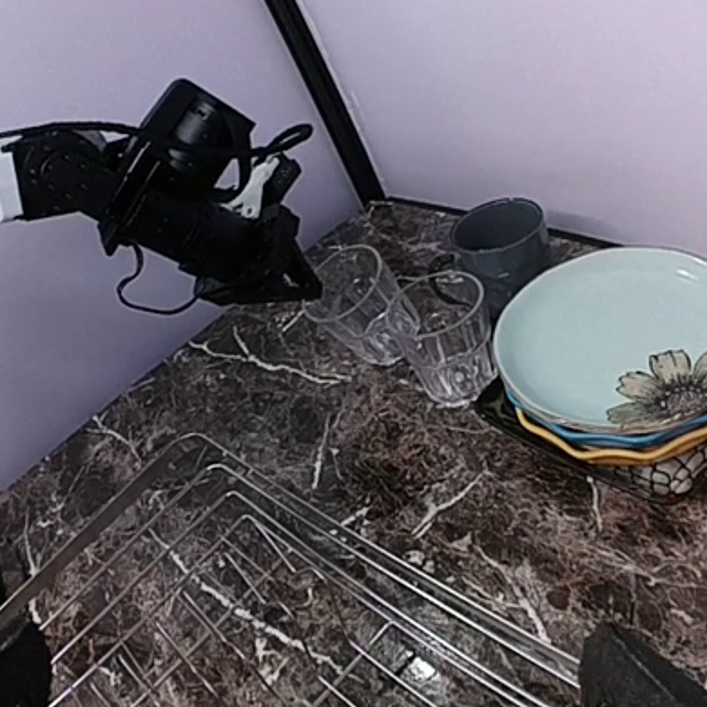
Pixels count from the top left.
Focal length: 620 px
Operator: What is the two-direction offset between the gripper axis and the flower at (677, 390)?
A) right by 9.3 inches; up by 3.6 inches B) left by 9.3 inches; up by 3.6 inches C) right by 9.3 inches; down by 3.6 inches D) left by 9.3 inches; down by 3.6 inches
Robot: C)
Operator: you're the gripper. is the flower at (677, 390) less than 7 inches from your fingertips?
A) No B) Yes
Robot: A)
